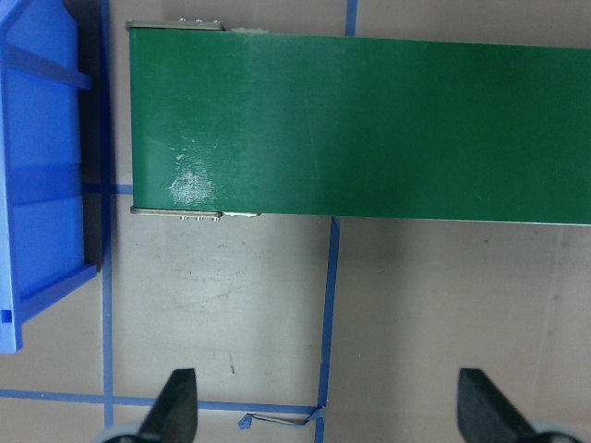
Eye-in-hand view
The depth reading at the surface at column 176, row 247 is 45.2 centimeters.
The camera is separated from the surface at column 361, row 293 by 46.1 centimeters.
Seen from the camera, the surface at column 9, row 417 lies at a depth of 48.1 centimeters.
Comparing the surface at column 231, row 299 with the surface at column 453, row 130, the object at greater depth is the surface at column 231, row 299.
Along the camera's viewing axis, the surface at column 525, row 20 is 41.8 centimeters out.
